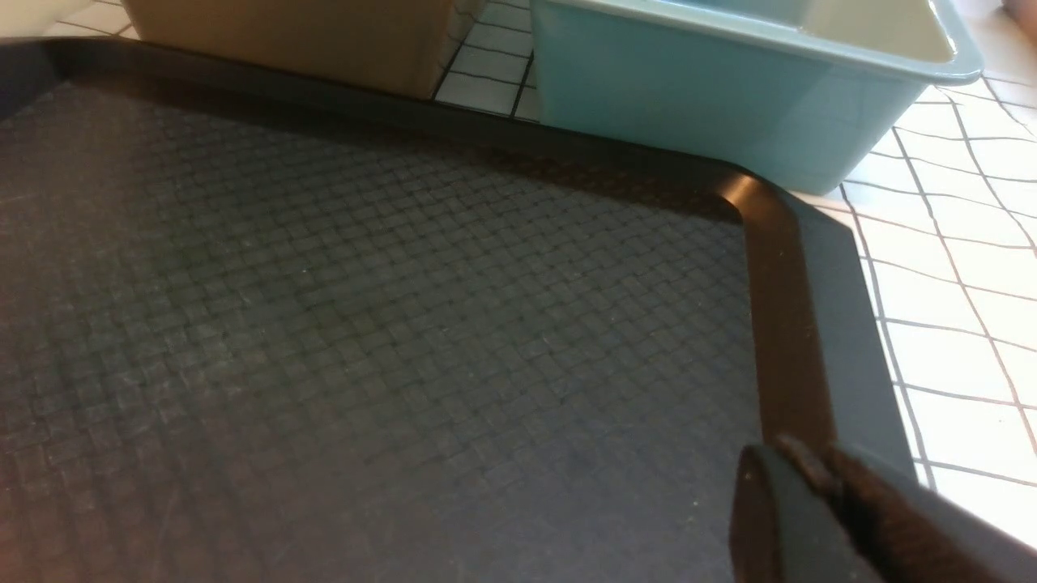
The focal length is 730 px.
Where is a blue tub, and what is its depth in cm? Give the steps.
Location: (697, 104)
Endpoints: (540, 97), (917, 97)
Apparent size = 917 − 540 = 377 px
Real size ≈ 17.1 cm
Distance = focal length × real size / apparent size = 730 × 17.1 / 377 = 33.1 cm
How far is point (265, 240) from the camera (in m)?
0.307
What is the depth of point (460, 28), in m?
0.406
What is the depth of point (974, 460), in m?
0.271
